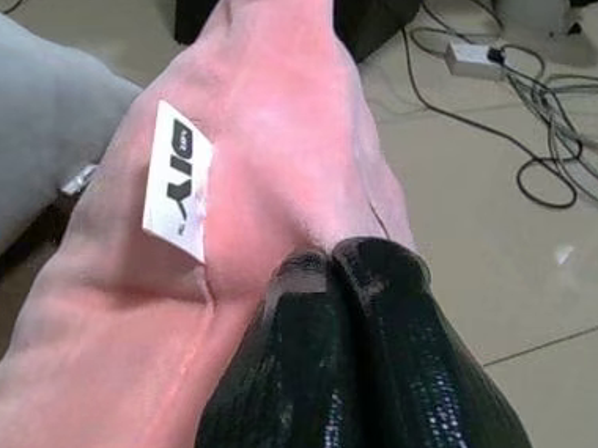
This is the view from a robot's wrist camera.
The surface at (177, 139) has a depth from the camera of 5.4 inches.
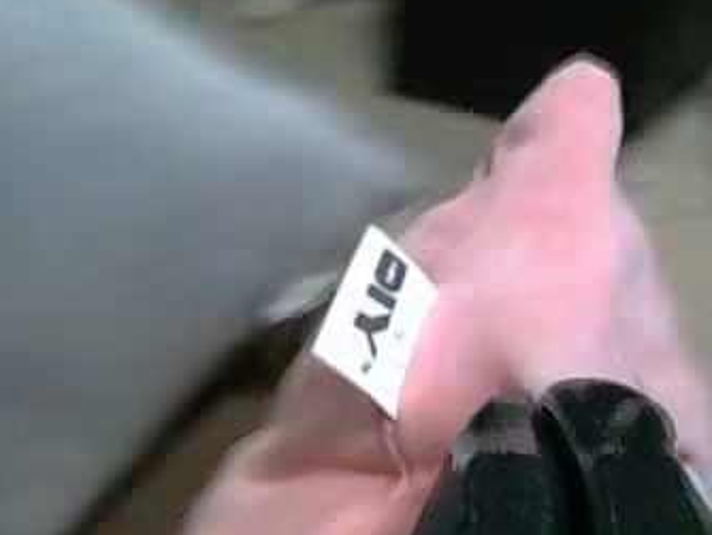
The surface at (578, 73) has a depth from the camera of 7.5 inches.
